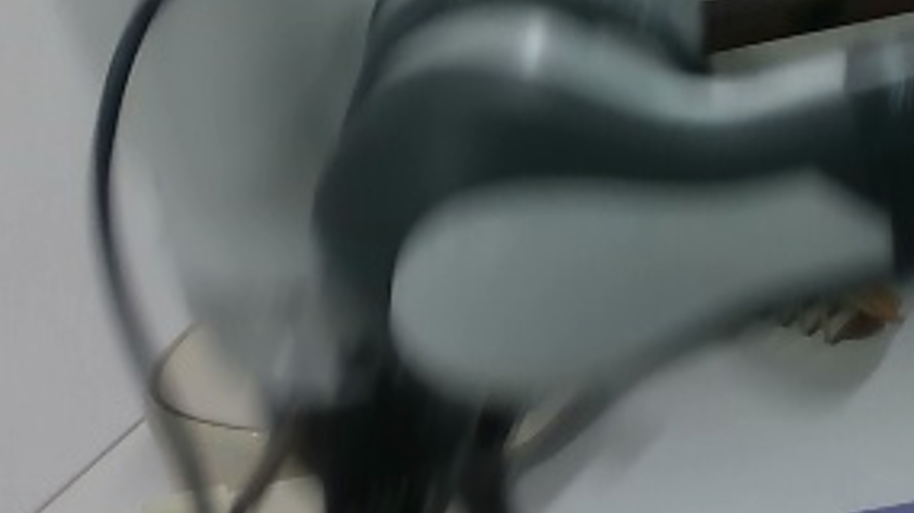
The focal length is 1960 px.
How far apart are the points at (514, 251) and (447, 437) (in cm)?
20.5
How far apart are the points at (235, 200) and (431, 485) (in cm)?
17.2
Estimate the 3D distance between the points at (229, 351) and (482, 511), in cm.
19.0
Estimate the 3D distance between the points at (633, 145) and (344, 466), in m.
0.227
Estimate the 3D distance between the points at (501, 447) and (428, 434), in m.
0.111
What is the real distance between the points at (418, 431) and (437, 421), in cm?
0.8
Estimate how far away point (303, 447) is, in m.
0.635
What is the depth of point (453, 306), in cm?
46.3
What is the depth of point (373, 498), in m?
0.645
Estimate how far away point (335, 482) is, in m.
0.641
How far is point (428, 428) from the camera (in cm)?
63.6
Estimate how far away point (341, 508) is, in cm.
64.9
